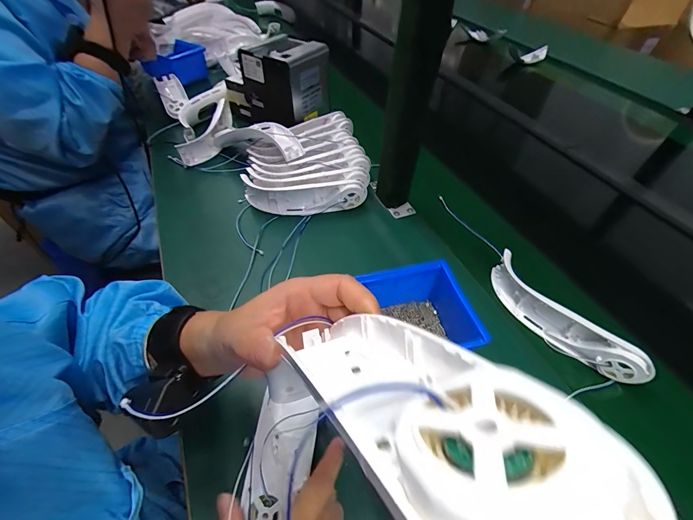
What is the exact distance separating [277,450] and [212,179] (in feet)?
1.50

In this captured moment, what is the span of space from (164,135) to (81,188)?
197 millimetres

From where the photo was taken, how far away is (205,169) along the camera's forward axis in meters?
0.59

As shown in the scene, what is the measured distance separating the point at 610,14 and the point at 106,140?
67.12 inches

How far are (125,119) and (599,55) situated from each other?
1.71 metres

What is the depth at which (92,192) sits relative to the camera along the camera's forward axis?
0.67m

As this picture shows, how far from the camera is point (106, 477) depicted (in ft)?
0.69

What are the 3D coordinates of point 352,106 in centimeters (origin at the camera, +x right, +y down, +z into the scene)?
(1.9, -53.5, 113.4)

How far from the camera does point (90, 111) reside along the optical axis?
514 mm

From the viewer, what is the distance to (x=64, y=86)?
491 mm

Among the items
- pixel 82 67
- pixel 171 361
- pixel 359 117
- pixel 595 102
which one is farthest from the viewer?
pixel 595 102

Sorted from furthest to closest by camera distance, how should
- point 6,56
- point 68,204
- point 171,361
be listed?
1. point 68,204
2. point 6,56
3. point 171,361

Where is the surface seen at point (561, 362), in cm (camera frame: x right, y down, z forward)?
(26.8, 12.7, 40.7)

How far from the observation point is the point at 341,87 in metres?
1.07

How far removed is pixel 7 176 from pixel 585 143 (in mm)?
1952

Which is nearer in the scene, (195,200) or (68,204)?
(195,200)

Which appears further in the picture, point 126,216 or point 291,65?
point 126,216

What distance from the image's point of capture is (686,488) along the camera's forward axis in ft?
2.42

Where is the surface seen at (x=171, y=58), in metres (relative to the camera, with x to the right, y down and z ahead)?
(-0.414, -0.474, 0.768)

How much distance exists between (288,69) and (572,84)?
4.341 feet

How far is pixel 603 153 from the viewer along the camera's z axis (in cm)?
149.4

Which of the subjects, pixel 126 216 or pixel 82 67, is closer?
pixel 82 67

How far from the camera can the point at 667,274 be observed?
823 mm
